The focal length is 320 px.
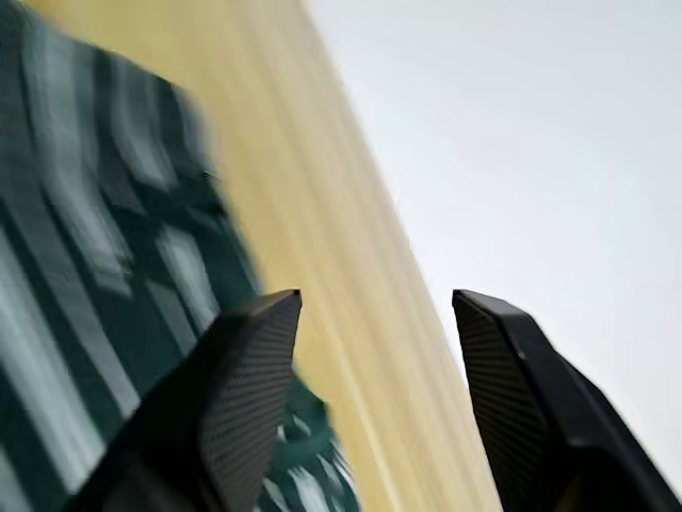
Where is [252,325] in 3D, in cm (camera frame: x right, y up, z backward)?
(-2.1, -1.1, -7.1)

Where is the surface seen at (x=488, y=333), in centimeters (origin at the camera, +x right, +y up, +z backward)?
(3.2, -1.4, -7.4)

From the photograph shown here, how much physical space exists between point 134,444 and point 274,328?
3.6cm

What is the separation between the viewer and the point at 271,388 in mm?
79

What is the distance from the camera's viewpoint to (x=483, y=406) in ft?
0.26

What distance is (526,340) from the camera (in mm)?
66

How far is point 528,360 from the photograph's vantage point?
0.204 feet

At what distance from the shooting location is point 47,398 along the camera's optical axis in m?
0.14

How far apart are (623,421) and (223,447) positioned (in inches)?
2.77

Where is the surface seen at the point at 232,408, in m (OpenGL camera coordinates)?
(-0.022, -0.026, -0.062)

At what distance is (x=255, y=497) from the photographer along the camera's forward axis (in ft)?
0.24

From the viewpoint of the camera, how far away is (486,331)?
2.92 inches

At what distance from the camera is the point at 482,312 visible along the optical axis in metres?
0.08

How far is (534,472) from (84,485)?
0.07m

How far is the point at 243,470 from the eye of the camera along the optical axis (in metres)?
0.07
